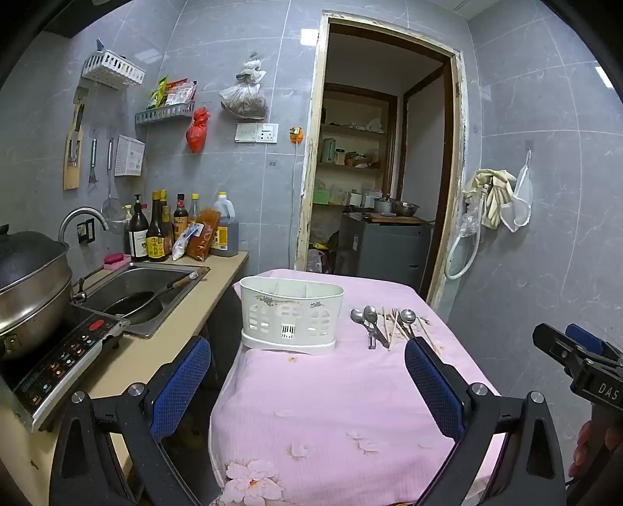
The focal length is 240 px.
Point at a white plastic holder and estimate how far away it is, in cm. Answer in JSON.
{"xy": [291, 315], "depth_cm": 40.5}
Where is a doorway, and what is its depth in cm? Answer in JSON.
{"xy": [392, 148], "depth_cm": 192.9}
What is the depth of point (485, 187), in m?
0.765
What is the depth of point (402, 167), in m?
1.880
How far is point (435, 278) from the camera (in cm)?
111.4
